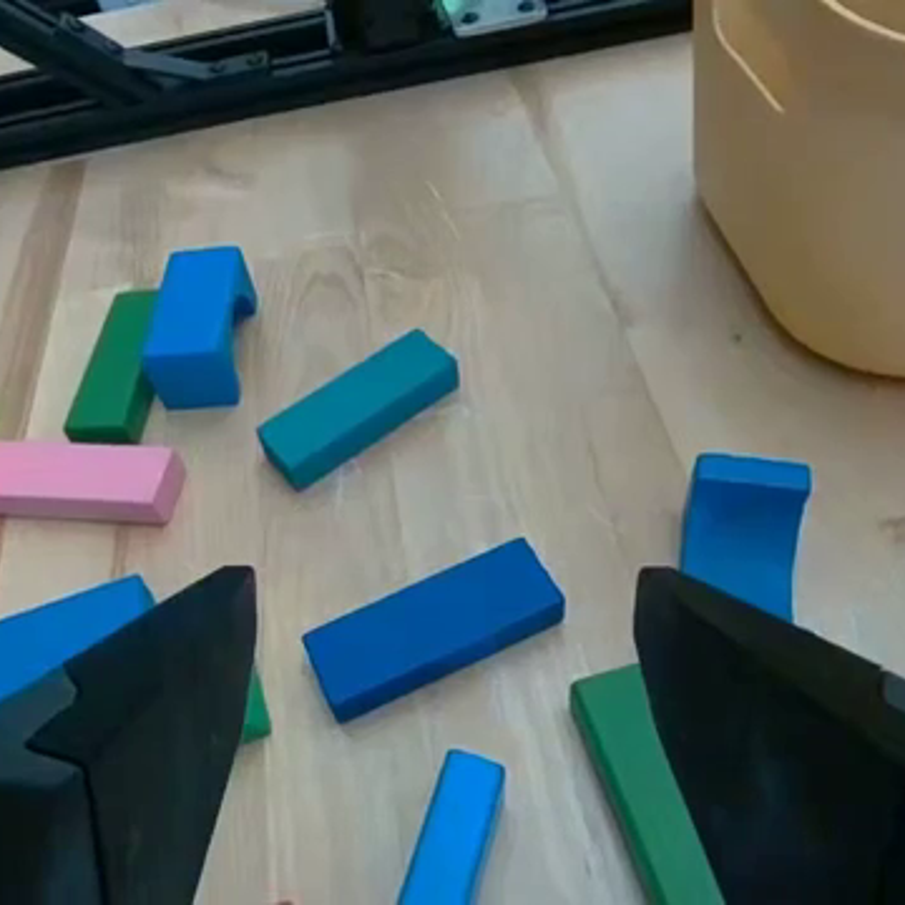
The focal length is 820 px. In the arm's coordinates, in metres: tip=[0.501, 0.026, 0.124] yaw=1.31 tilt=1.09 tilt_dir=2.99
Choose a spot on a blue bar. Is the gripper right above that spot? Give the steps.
Blue bar: pixel (461, 815)
Going straight down, the gripper lands at: (518, 854)
Error right in the image ≈ -0.011 m
Error up in the image ≈ 0.003 m
Image right, in the arm's axes = (cos(yaw), sin(yaw)) = (cos(1.31), sin(1.31)) = (0.258, 0.966)
Image up, in the arm's axes = (-sin(yaw), cos(yaw)) = (-0.966, 0.258)
Move = error right × image right + error up × image up = -0.011 × (0.258, 0.966) + 0.003 × (-0.966, 0.258) = (-0.006, -0.010) m
Goal = tip + move = (0.501, 0.026) + (-0.006, -0.010) = (0.495, 0.016) m
Distance to move = √((-0.006)² + (-0.010)²) = 0.012 m
Lined up (within 0.02 m)? 0.012 < 0.02, so yes
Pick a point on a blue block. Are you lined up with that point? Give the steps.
Blue block: pixel (483, 604)
Going straight down, the gripper lands at: (518, 854)
Error right in the image ≈ -0.002 m
Error up in the image ≈ 0.062 m
Image right, in the arm's axes = (cos(yaw), sin(yaw)) = (cos(1.31), sin(1.31)) = (0.258, 0.966)
Image up, in the arm's axes = (-sin(yaw), cos(yaw)) = (-0.966, 0.258)
Move = error right × image right + error up × image up = -0.002 × (0.258, 0.966) + 0.062 × (-0.966, 0.258) = (-0.060, 0.014) m
Goal = tip + move = (0.501, 0.026) + (-0.060, 0.014) = (0.441, 0.040) m
Distance to move = √((-0.060)² + 0.014²) = 0.062 m
Lined up (within 0.02 m)? 0.062 ≥ 0.02, so no
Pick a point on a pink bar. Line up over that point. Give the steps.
Pink bar: pixel (43, 478)
Going straight down, the gripper lands at: (518, 854)
Error right in the image ≈ -0.148 m
Error up in the image ≈ 0.121 m
Image right, in the arm's axes = (cos(yaw), sin(yaw)) = (cos(1.31), sin(1.31)) = (0.258, 0.966)
Image up, in the arm's axes = (-sin(yaw), cos(yaw)) = (-0.966, 0.258)
Move = error right × image right + error up × image up = -0.148 × (0.258, 0.966) + 0.121 × (-0.966, 0.258) = (-0.155, -0.112) m
Goal = tip + move = (0.501, 0.026) + (-0.155, -0.112) = (0.346, -0.086) m
Distance to move = √((-0.155)² + (-0.112)²) = 0.191 m
Lined up already (within 0.02 m)? 0.191 ≥ 0.02, so no
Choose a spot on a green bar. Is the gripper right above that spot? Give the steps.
Green bar: pixel (109, 405)
Going straight down, the gripper lands at: (518, 854)
Error right in the image ≈ -0.130 m
Error up in the image ≈ 0.152 m
Image right, in the arm's axes = (cos(yaw), sin(yaw)) = (cos(1.31), sin(1.31)) = (0.258, 0.966)
Image up, in the arm's axes = (-sin(yaw), cos(yaw)) = (-0.966, 0.258)
Move = error right × image right + error up × image up = -0.130 × (0.258, 0.966) + 0.152 × (-0.966, 0.258) = (-0.180, -0.086) m
Goal = tip + move = (0.501, 0.026) + (-0.180, -0.086) = (0.321, -0.060) m
Distance to move = √((-0.180)² + (-0.086)²) = 0.199 m
Lined up (within 0.02 m)? 0.199 ≥ 0.02, so no
